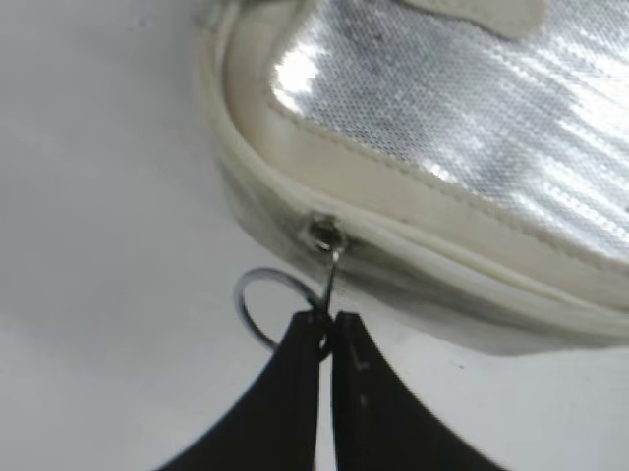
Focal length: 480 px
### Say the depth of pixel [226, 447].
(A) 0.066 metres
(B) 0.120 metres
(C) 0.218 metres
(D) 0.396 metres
A

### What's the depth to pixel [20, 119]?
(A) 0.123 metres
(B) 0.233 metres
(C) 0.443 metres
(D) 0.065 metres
B

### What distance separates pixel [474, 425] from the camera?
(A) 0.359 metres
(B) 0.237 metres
B

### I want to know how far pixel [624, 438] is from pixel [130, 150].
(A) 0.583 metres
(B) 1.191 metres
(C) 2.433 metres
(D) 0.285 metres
D

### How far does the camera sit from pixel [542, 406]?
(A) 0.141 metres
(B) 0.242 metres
B

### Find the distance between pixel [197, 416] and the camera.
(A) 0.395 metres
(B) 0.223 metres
B

